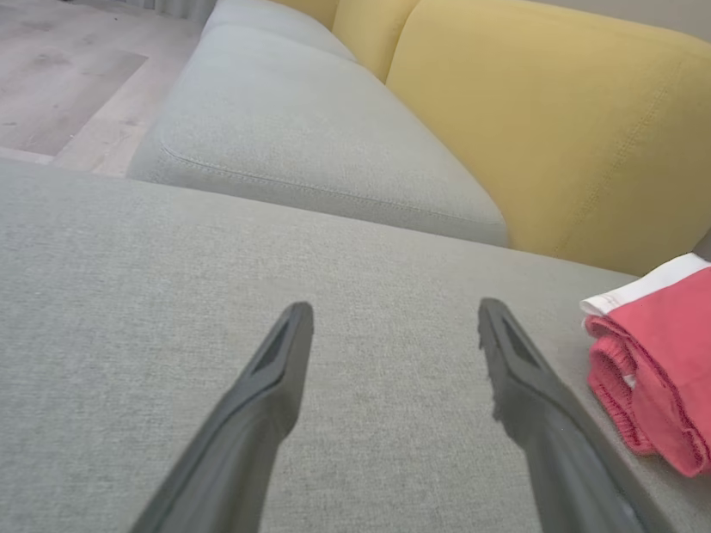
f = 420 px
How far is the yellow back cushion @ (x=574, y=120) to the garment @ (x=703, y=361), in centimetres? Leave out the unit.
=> 50.2
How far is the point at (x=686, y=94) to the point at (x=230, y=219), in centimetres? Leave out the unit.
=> 60.7
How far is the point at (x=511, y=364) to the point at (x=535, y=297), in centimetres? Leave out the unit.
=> 32.2
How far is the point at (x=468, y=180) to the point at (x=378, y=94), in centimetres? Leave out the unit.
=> 43.7
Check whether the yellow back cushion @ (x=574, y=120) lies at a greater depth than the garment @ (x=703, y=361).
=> Yes.
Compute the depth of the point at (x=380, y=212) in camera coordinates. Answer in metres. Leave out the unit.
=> 0.588
